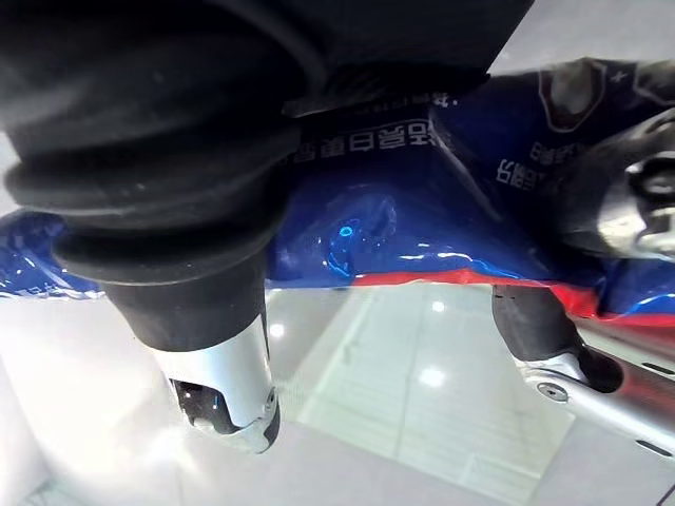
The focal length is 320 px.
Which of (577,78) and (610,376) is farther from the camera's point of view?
(610,376)

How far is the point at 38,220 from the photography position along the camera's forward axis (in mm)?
98

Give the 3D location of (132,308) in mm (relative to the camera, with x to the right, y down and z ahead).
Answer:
(-38, 8, 61)

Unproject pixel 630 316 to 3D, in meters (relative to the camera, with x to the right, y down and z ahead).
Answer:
(0.062, 0.011, 0.065)

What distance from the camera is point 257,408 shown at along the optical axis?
0.322 feet

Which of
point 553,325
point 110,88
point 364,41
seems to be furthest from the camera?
point 553,325

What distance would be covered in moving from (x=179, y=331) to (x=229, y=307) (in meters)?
0.01

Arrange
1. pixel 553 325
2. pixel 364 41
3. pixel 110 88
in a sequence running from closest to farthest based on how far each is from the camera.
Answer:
pixel 110 88 < pixel 364 41 < pixel 553 325

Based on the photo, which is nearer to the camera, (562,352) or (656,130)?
(656,130)

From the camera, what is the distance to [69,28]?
31mm

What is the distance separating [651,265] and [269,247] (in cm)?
8.1

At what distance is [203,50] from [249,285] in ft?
0.14

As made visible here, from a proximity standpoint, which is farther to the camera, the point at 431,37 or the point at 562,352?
the point at 562,352

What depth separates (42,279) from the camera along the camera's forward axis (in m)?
0.11

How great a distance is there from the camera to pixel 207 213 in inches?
2.16

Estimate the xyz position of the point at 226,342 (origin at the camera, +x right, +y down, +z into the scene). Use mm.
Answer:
(-25, 18, 75)

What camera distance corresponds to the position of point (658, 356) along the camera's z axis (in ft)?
0.47

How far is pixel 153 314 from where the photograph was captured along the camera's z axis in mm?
63

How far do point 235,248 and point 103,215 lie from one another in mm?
21

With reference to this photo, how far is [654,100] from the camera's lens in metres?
0.06

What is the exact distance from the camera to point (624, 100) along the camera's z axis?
0.06m

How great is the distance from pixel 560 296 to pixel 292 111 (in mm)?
72

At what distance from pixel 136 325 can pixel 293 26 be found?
0.205 ft
